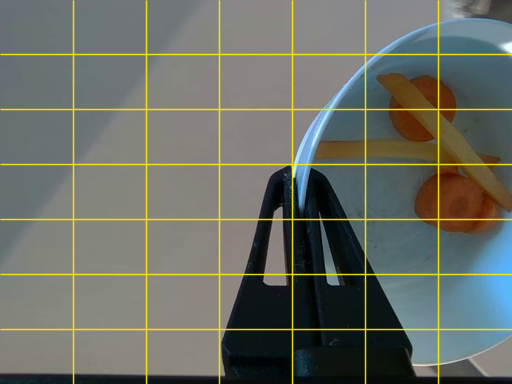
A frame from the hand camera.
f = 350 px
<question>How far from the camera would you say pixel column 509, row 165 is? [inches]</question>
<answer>About 6.8 inches</answer>
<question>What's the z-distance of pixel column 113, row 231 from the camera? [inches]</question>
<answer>About 9.7 inches</answer>
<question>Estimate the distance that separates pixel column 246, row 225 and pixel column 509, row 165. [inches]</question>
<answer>About 6.7 inches</answer>
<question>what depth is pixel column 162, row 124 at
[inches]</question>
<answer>About 9.3 inches</answer>
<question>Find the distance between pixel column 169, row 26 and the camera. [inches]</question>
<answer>About 8.9 inches</answer>
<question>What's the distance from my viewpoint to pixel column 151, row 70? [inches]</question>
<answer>About 9.0 inches</answer>
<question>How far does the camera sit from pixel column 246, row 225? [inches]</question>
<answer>About 10.4 inches</answer>
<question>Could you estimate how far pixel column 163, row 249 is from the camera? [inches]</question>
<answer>About 10.1 inches</answer>
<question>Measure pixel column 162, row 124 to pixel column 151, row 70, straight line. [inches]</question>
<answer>About 1.4 inches</answer>
